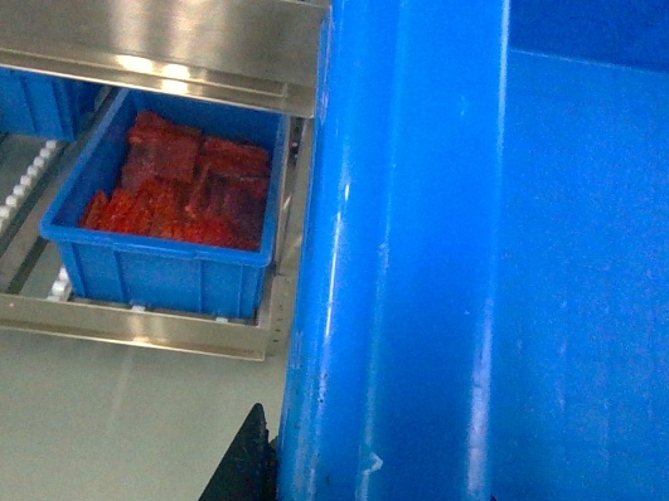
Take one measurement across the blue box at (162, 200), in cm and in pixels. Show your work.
Real size: about 34.7 cm
Edge pixels: (63, 186), (276, 218)
Size in pixels = sqrt((276 - 63)^2 + (218 - 186)^2) = 215 px
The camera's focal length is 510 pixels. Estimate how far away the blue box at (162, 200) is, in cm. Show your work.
Distance = focal length * real size / size in pixels = 510 * 34.7 / 215 = 82.3 cm
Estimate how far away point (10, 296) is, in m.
0.857
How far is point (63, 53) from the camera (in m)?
0.457
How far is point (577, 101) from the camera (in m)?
0.256
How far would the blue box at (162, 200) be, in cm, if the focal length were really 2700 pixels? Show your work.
Distance = focal length * real size / size in pixels = 2700 * 34.7 / 215 = 435.8 cm
